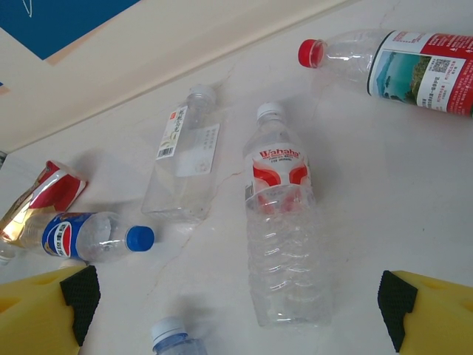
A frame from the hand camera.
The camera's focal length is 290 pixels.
Question: If someone named the wrong side of the blue-capped Pepsi bottle near (89, 237) for the red-capped bottle near (399, 62) from the camera's view, which side would the error say: left or right? Answer in JSON.
Answer: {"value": "left"}

Question: If y coordinates were measured upward from the bottom edge of the photo, which of the red-capped bottle near (399, 62) or the blue-capped Pepsi bottle near (89, 237) would have the smaller y? Answer in JSON.
Answer: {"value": "the blue-capped Pepsi bottle"}

Question: A gripper sweeps horizontally across the image from the right edge to the left edge. Which does it pass first, the red-capped bottle near (399, 62) or the blue-capped Pepsi bottle near (89, 237)? Answer in JSON.
Answer: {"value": "the red-capped bottle"}

